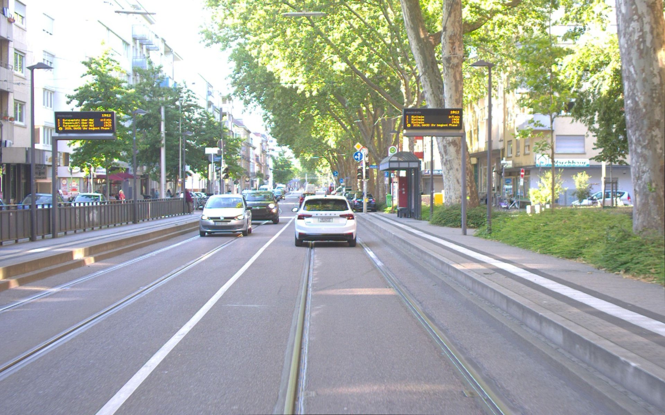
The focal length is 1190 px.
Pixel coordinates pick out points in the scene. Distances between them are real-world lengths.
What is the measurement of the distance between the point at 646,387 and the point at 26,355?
6.11 metres

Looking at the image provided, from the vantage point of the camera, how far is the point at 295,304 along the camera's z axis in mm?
16076

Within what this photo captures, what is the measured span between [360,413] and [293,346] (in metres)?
3.58

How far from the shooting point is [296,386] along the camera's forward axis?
9.46 m

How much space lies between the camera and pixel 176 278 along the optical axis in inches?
824

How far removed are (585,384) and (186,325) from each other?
5.93 metres

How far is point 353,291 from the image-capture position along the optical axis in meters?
18.2

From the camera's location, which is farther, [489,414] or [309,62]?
[309,62]

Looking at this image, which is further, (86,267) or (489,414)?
(86,267)

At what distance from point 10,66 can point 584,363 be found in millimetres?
54341

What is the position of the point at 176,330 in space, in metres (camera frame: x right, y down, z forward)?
(-1.67, 1.38, 12.94)

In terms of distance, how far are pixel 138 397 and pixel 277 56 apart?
2486 inches

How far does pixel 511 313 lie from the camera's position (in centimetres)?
1348

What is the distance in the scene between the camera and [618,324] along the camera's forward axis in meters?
10.6

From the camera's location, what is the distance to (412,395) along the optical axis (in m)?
9.01

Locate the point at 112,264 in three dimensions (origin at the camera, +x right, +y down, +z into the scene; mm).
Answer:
(-4597, 1273, 25007)

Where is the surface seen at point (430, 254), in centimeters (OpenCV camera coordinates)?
(206, 104, 2443)

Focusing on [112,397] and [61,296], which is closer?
[112,397]

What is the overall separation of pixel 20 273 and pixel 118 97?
170 feet

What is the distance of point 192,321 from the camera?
1381 centimetres

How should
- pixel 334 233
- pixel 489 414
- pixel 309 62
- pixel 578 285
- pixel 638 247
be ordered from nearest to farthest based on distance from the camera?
pixel 489 414, pixel 578 285, pixel 638 247, pixel 334 233, pixel 309 62

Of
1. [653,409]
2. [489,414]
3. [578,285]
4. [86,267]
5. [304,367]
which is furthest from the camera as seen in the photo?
[86,267]

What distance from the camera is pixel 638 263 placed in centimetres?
1733
